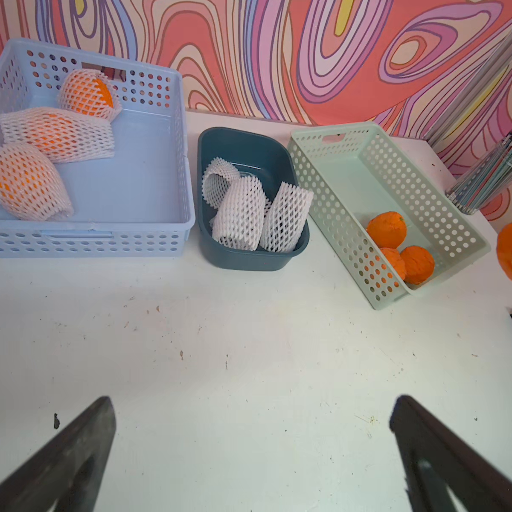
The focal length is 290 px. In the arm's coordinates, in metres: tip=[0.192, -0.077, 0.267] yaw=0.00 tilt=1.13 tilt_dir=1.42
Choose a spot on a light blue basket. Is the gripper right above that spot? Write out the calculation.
Light blue basket: pixel (130, 193)
Spot straight below the gripper: (177, 458)
Offset right in the picture ~ -0.121 m
Offset up in the picture ~ 0.319 m
Picture right, in the arm's axes = (cos(yaw), sin(yaw)) = (cos(0.00), sin(0.00)) = (1.000, 0.000)
Picture up, in the arm's axes = (-sin(yaw), cos(yaw)) = (0.000, 1.000)
Move = offset right * picture right + offset up * picture up = -0.121 * (1.000, 0.000) + 0.319 * (0.000, 1.000) = (-0.121, 0.319) m
New position = tip + move = (0.192, -0.077) + (-0.121, 0.319) = (0.071, 0.242) m
Distance to move = sqrt((-0.121)**2 + 0.319**2) = 0.341 m
Lined up (within 0.02 m)? 0.341 >= 0.02, so no
